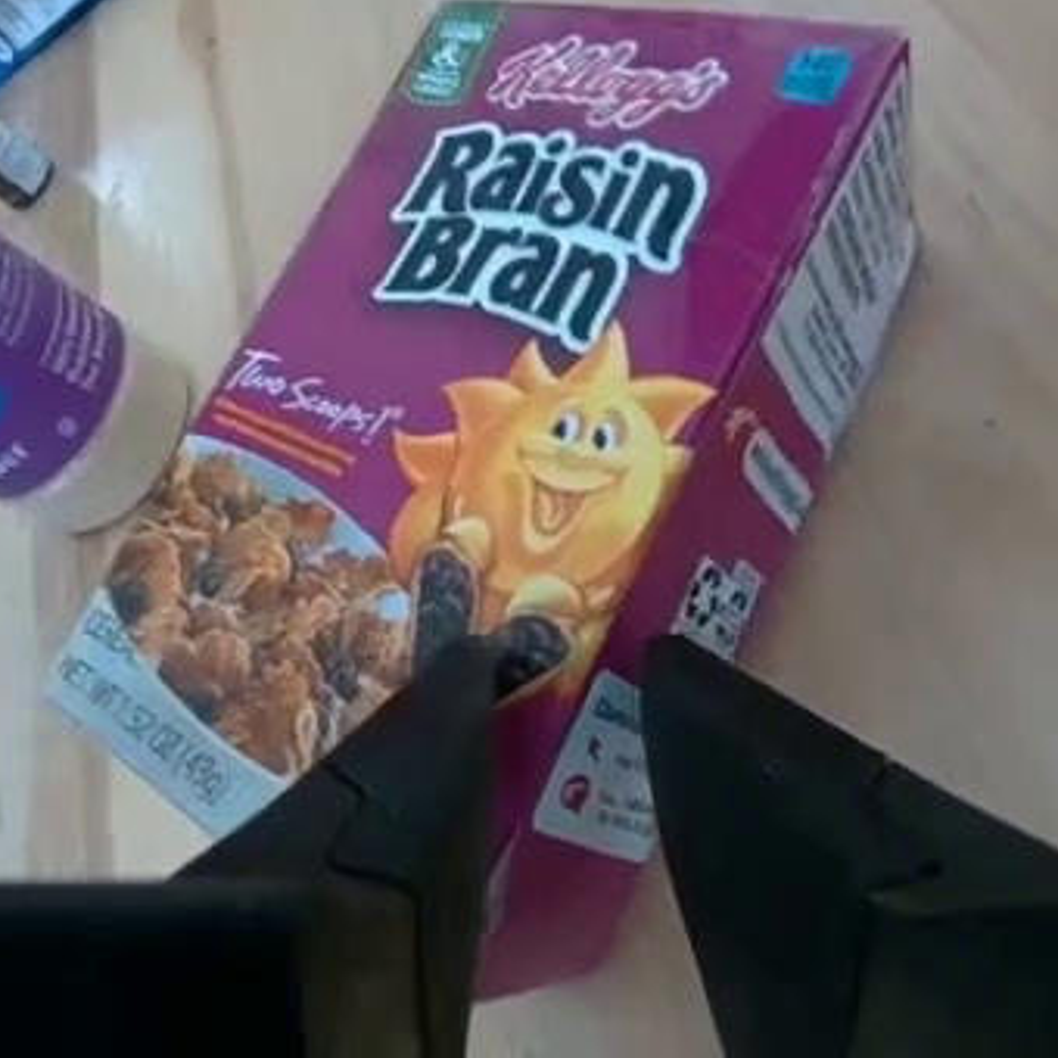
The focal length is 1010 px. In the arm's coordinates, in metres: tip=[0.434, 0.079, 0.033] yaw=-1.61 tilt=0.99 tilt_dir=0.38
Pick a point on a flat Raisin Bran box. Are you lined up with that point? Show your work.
Flat Raisin Bran box: pixel (508, 440)
Going straight down, the gripper lands at: (561, 672)
Offset right in the picture: about -0.001 m
Offset up in the picture: about 0.026 m
Picture right, in the arm's axes = (cos(yaw), sin(yaw)) = (cos(-1.61), sin(-1.61)) = (-0.039, -0.999)
Picture up, in the arm's axes = (-sin(yaw), cos(yaw)) = (0.999, -0.039)
Move = offset right * picture right + offset up * picture up = -0.001 * (-0.039, -0.999) + 0.026 * (0.999, -0.039) = (0.026, 0.000) m
Target = tip + move = (0.434, 0.079) + (0.026, 0.000) = (0.460, 0.079) m
Length of the move = sqrt(0.026^2 + 0.000^2) = 0.026 m
Lined up (within 0.02 m)? 0.026 >= 0.02, so no
